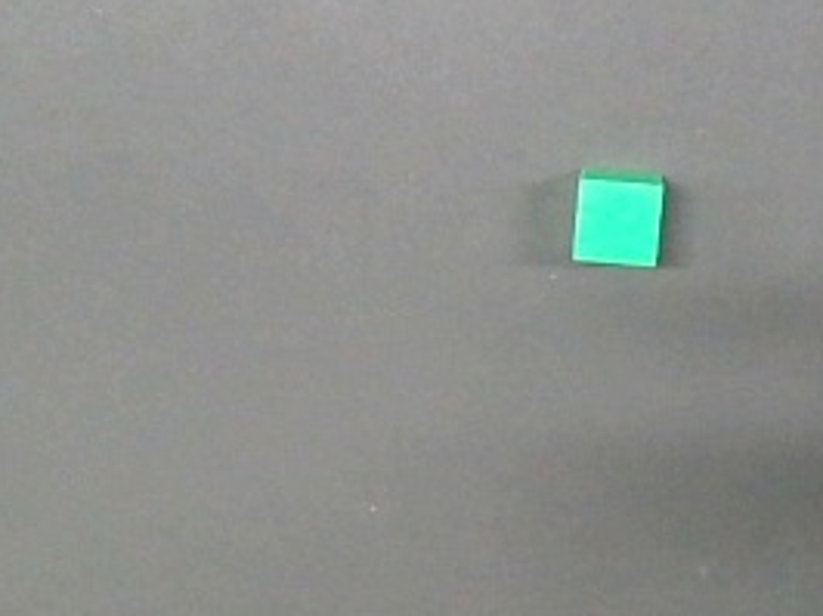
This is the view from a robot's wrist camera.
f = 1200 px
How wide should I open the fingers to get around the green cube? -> 3.6 centimetres
